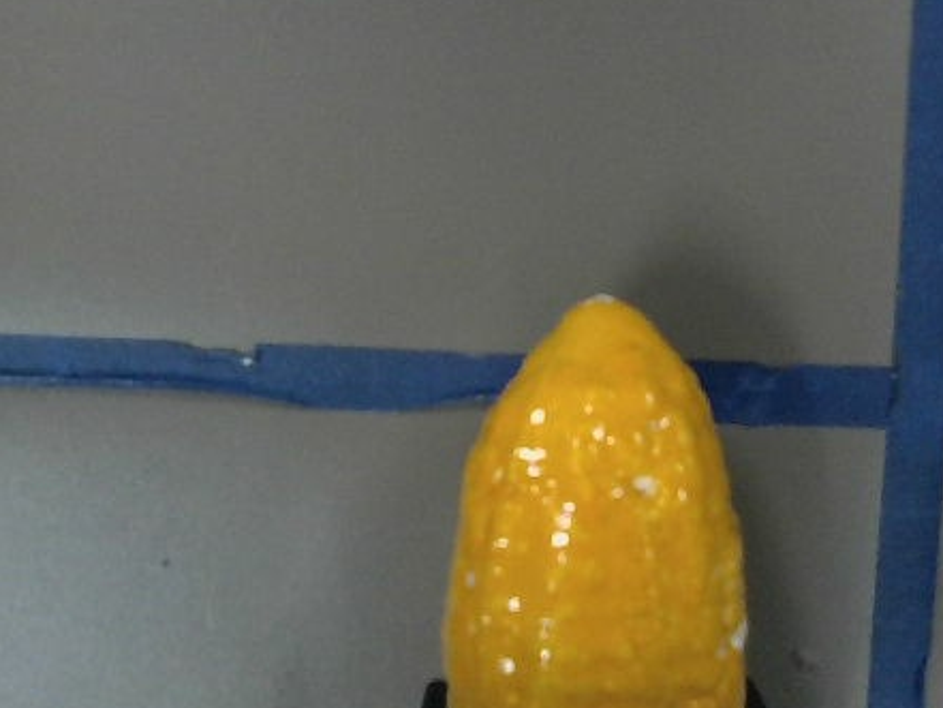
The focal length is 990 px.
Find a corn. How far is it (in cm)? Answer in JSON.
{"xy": [597, 593], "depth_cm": 12.2}
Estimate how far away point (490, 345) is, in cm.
15.4
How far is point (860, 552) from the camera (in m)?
0.159
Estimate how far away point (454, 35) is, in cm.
15.0
